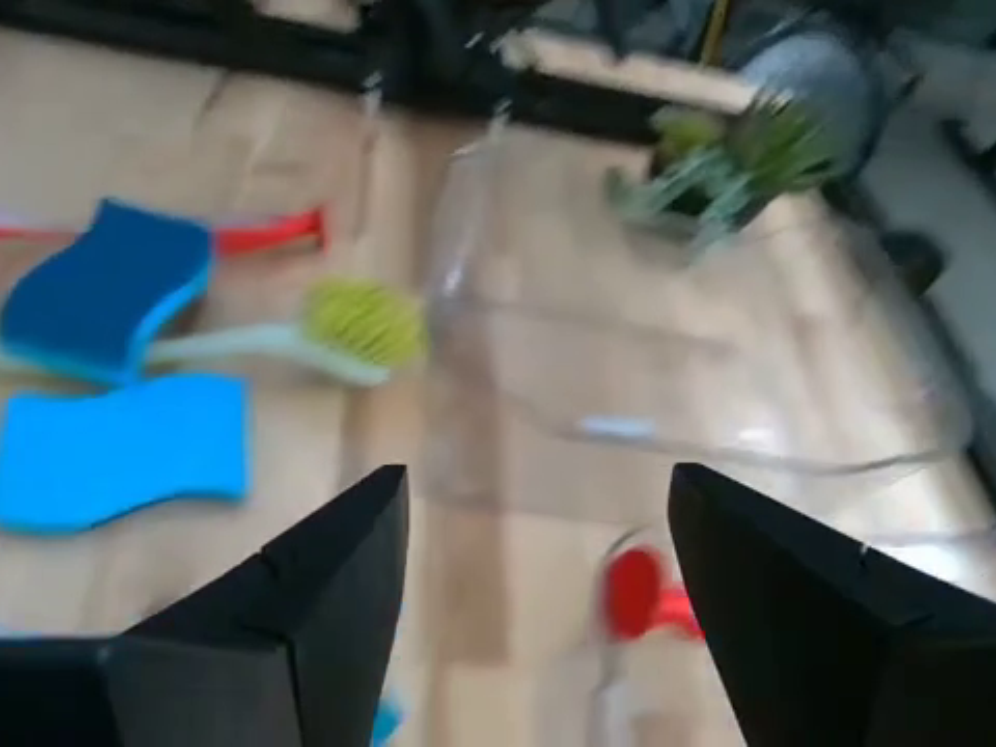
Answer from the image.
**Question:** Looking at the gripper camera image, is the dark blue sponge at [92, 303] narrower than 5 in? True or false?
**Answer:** true

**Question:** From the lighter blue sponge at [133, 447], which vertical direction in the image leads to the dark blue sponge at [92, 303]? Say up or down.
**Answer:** up

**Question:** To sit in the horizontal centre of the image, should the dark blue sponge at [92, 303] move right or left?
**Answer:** right

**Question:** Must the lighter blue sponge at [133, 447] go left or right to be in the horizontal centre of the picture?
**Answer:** right

